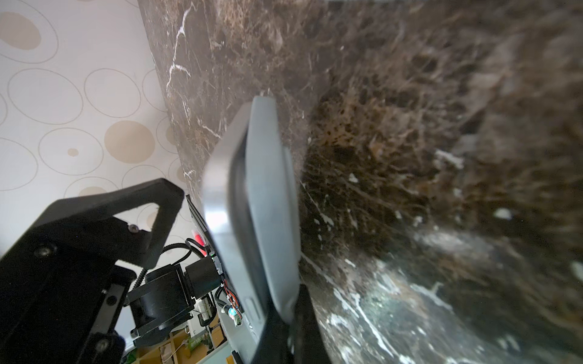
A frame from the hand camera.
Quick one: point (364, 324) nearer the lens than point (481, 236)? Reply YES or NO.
NO.

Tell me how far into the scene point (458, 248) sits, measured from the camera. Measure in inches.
About 2.8 inches.

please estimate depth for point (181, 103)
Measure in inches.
About 14.1 inches.

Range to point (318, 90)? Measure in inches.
About 4.0 inches.

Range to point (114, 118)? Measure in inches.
About 20.0 inches.

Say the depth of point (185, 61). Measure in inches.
About 10.6 inches.

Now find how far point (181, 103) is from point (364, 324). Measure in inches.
About 15.6 inches.

